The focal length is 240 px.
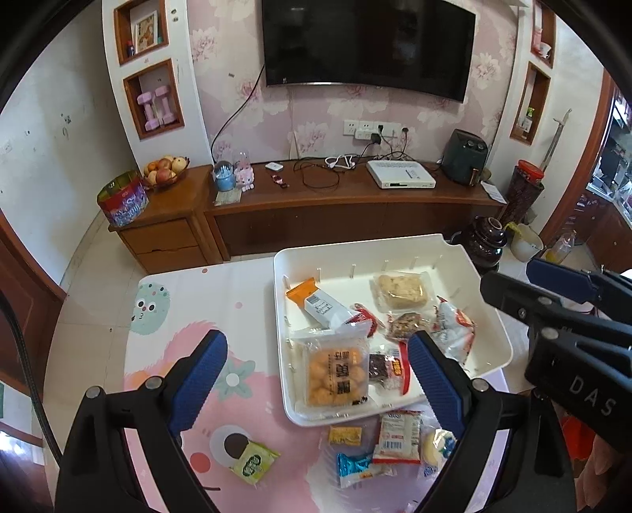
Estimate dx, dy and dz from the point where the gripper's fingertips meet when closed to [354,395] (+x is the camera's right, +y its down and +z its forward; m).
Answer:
(0.050, 0.124, 0.137)

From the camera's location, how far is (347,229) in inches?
49.56

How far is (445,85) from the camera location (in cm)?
89.0

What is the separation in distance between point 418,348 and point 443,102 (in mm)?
1538

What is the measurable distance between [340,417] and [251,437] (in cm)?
14.5

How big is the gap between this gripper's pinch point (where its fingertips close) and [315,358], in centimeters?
16.4

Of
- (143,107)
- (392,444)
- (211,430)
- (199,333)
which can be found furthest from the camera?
(143,107)

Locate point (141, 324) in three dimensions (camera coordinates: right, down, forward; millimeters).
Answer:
(-330, 109, 369)

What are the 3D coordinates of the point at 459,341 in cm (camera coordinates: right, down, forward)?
(20.1, 10.3, 28.2)

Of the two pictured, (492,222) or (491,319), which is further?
(492,222)

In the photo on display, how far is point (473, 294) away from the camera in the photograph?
0.336 metres

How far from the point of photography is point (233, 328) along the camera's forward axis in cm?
37.4

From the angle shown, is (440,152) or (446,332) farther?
(440,152)

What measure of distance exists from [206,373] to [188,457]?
0.311 meters

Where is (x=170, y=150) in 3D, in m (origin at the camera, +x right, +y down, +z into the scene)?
(-0.763, -0.623, 1.012)

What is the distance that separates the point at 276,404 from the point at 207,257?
3.187 feet

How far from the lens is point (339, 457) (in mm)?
241

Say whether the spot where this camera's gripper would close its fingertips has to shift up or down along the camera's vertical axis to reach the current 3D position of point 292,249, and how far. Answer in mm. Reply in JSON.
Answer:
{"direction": "up", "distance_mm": 61}

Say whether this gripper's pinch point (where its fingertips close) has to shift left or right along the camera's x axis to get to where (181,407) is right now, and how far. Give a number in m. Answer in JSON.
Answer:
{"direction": "left", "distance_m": 0.045}

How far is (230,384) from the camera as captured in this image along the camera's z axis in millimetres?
316

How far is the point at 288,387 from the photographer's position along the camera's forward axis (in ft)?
0.819

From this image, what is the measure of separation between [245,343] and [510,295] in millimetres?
353

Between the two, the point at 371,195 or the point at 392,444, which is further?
the point at 371,195

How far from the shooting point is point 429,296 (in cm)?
39.4

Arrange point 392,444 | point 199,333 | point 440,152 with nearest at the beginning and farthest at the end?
point 392,444
point 199,333
point 440,152

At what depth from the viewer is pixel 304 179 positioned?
3.829 ft
